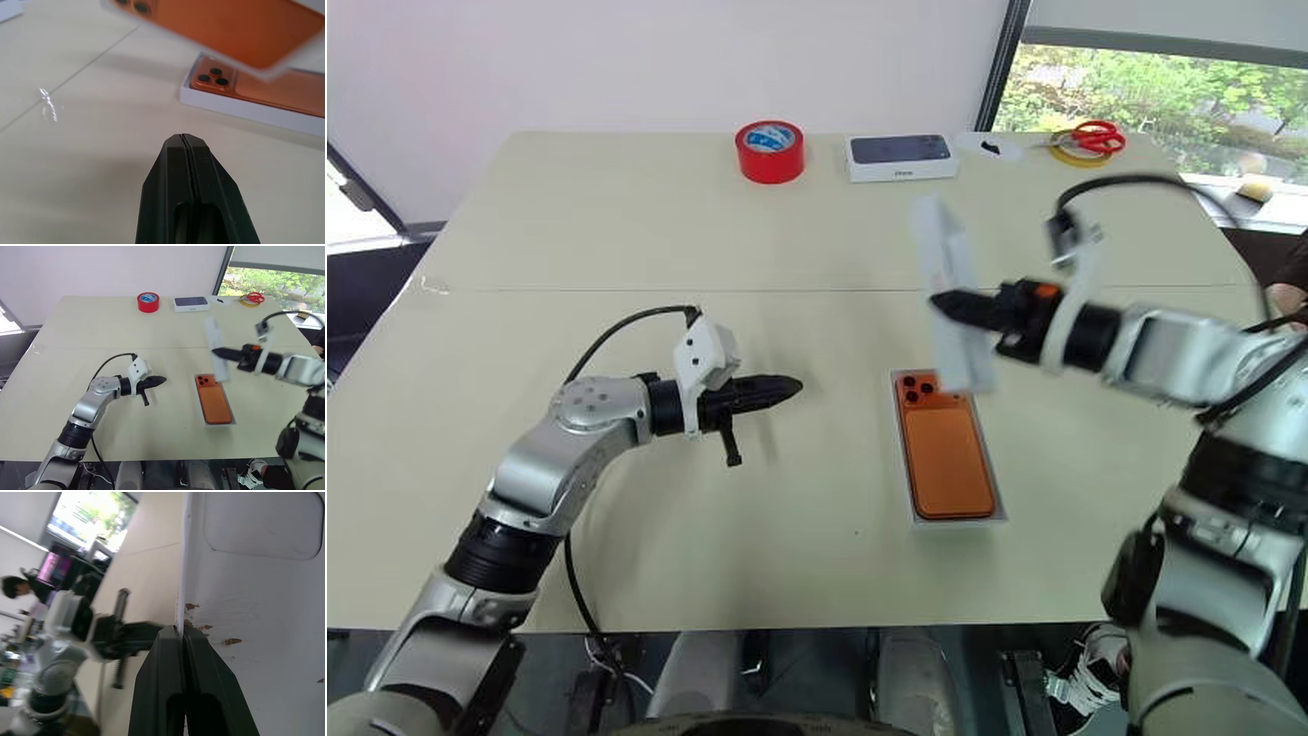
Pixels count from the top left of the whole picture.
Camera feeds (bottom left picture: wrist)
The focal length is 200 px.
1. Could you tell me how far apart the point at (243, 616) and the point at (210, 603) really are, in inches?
0.9 inches
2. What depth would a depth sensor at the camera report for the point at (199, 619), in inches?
4.5 inches
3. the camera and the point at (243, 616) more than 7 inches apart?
No
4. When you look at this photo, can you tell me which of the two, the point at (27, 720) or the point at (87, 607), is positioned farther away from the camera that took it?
The point at (27, 720)
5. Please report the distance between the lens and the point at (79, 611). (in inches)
7.9 inches
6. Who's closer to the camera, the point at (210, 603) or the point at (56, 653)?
The point at (210, 603)
